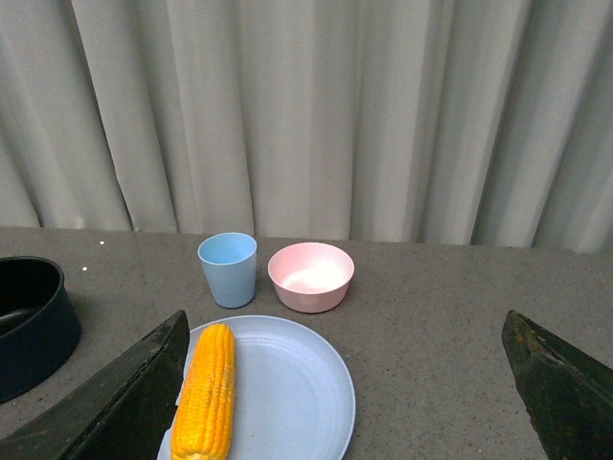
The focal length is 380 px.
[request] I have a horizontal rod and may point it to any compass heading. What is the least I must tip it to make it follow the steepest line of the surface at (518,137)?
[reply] about 90 deg
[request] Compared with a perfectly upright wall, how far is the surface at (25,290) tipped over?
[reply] about 6 deg
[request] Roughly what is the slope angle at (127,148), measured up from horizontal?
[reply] about 84 deg
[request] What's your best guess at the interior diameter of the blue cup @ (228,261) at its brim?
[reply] about 7.2 cm
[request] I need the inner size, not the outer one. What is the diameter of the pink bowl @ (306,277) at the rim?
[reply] about 11.2 cm
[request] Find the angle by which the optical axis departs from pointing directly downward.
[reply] about 60 deg
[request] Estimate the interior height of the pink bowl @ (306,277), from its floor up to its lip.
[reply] about 4.4 cm
